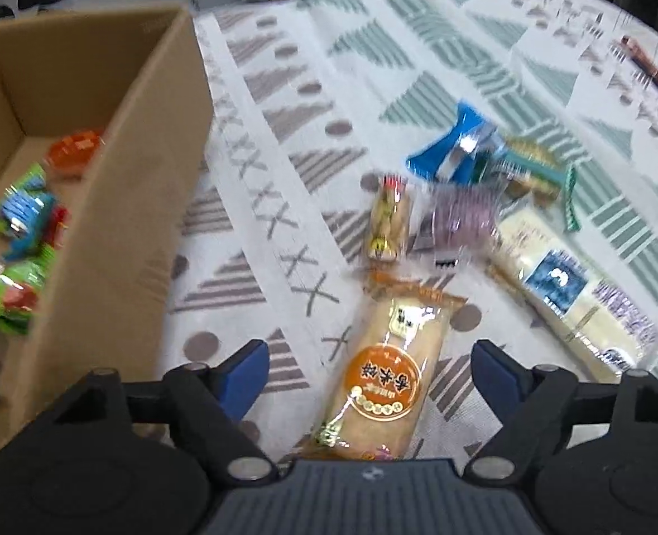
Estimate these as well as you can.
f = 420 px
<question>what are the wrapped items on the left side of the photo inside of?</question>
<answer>they're inside an open cardboard box.</answer>
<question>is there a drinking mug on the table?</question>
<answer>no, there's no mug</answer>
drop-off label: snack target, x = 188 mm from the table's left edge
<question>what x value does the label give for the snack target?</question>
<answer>188 mm</answer>
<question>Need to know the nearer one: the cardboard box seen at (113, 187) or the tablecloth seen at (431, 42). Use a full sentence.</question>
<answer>Checking the cardboard box seen at (113, 187) against the tablecloth seen at (431, 42), the one with less depth is the cardboard box.</answer>
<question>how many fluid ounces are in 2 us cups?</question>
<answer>16 fluid ounces</answer>
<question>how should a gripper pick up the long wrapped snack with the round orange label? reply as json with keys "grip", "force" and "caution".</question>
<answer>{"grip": "across the narrow sides, near the middle", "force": "gentle", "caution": "the snack inside may crumble if squeezed hard"}</answer>
